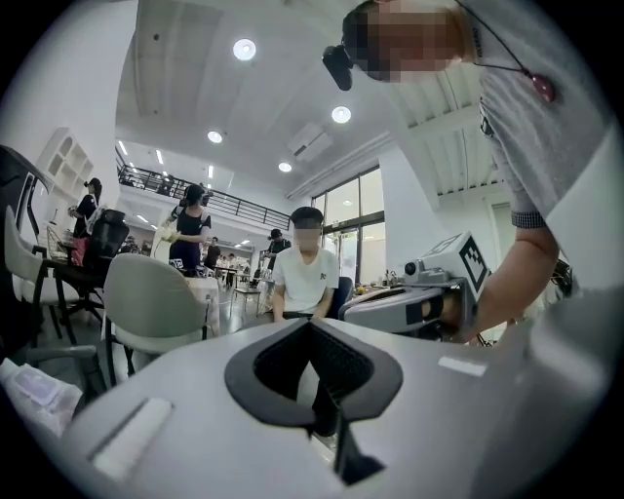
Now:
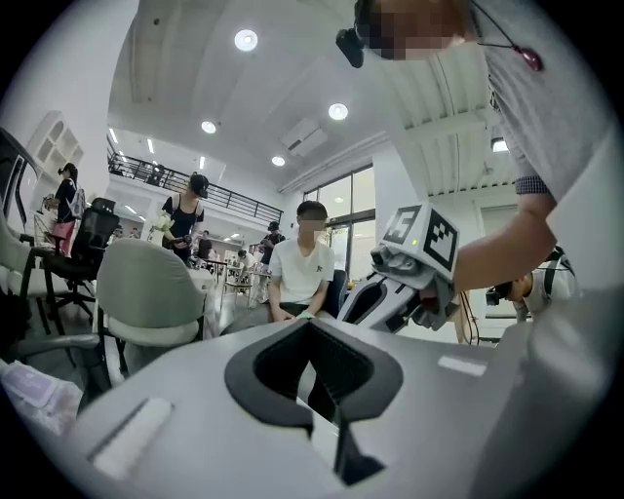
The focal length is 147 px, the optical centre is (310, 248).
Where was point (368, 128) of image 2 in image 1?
[372, 129]
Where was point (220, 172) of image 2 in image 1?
[229, 180]
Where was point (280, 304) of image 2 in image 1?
[283, 314]
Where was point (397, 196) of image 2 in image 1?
[406, 197]
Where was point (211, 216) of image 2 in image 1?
[220, 224]
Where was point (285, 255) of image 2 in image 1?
[287, 264]
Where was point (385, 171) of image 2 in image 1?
[392, 171]
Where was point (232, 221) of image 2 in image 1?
[242, 228]
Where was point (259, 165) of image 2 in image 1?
[267, 171]
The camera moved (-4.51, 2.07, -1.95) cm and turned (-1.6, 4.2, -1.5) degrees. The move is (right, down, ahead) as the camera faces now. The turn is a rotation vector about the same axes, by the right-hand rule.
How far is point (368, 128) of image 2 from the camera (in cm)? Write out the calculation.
Match in image 1: (372, 129)
Lens distortion: too large to triangulate
Depth ≈ 345.4 cm
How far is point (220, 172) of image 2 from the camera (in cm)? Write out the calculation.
Match in image 1: (229, 180)
Lens distortion: too large to triangulate
Depth ≈ 505.2 cm
